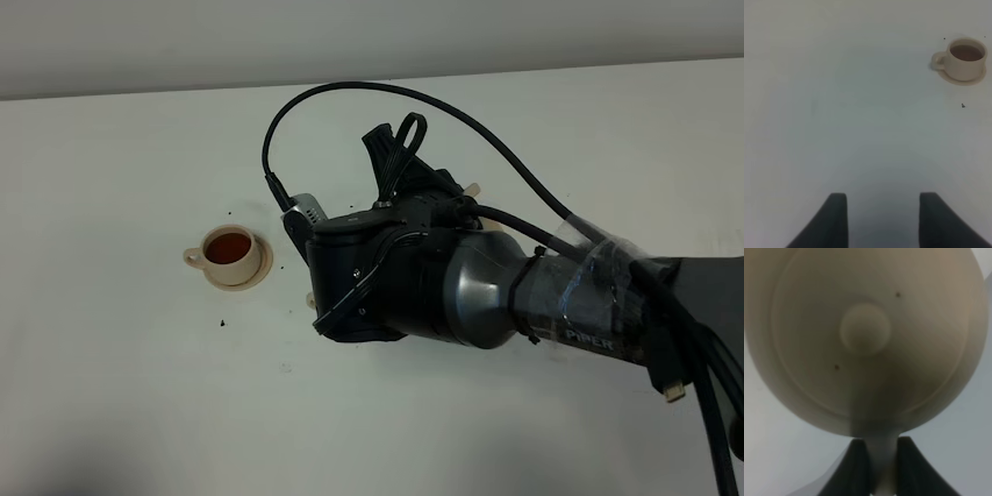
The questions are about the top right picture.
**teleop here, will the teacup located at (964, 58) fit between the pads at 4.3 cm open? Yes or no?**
No.

